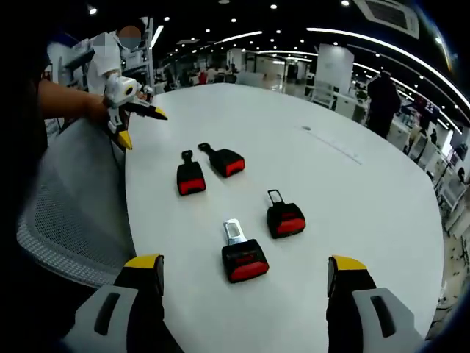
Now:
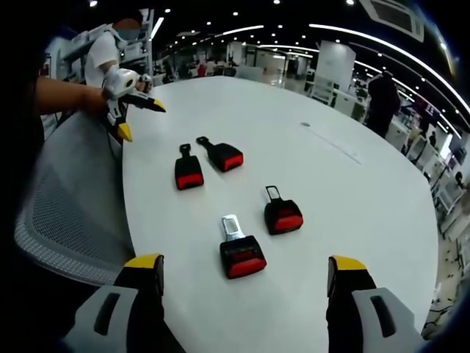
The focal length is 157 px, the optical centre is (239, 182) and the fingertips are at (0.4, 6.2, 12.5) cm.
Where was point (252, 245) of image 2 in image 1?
[254, 249]
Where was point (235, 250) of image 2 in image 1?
[237, 254]
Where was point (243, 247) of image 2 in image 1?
[245, 251]
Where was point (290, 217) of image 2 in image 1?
[292, 220]
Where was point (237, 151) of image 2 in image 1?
[239, 157]
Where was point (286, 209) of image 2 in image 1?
[288, 212]
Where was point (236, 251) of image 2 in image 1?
[239, 255]
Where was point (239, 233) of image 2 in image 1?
[241, 237]
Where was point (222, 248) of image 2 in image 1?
[224, 253]
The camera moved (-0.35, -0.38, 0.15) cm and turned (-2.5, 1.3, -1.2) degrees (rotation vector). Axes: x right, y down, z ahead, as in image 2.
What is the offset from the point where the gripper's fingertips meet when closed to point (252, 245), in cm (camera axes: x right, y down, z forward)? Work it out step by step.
Same point in image 1: (254, 249)
Lens distortion: small
With the camera's turn undone = (254, 249) rotated by (2.5, -1.3, 1.2) degrees = (249, 241)
Shift in y = 241 - 245 = -4 px, too small to triangulate
Depth ~ 18.6 cm
Right of the camera ~ 1.6 cm
Down from the camera ~ 8.0 cm
From the fingertips = (right, down, depth) - fingertips = (1.6, 8.0, 18.6) - (0.4, 6.2, 12.5) = (1.2, 1.8, 6.1) cm
Is that point where the fingertips would close? no
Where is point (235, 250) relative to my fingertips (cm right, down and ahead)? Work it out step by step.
Same point in image 1: (237, 254)
Lens distortion: small
With the camera's turn undone = (237, 254) rotated by (2.5, -1.3, 1.2) degrees = (232, 246)
Shift in y = 246 - 250 = -4 px, too small to triangulate
Depth ~ 18.0 cm
Right of the camera ~ -0.6 cm
Down from the camera ~ 8.3 cm
From the fingertips = (right, down, depth) - fingertips = (-0.6, 8.3, 18.0) - (0.4, 6.2, 12.5) = (-1.0, 2.1, 5.5) cm
Is that point where the fingertips would close? no
